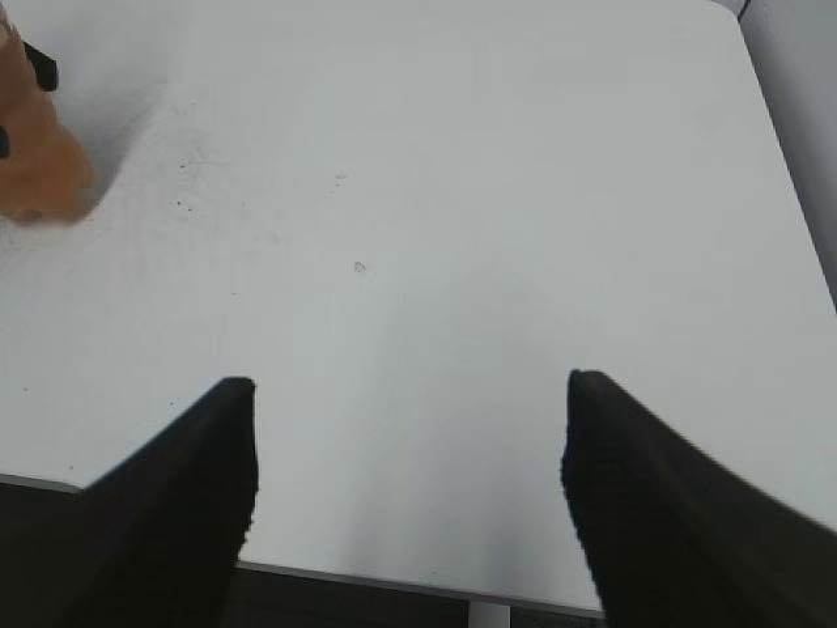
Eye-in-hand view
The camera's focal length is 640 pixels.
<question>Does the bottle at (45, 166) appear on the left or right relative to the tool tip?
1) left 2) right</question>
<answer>1</answer>
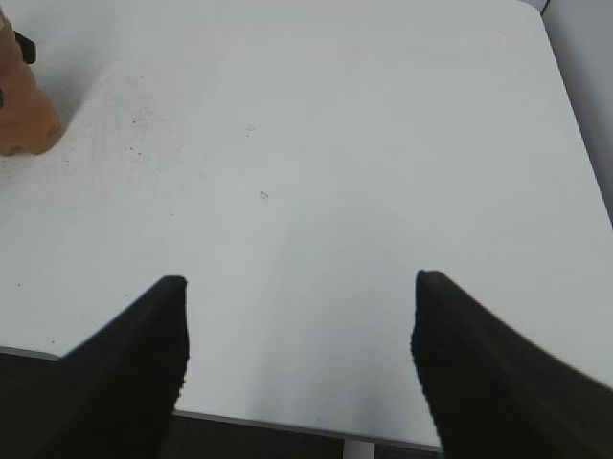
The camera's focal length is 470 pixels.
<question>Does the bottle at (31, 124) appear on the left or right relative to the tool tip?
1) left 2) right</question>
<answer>1</answer>
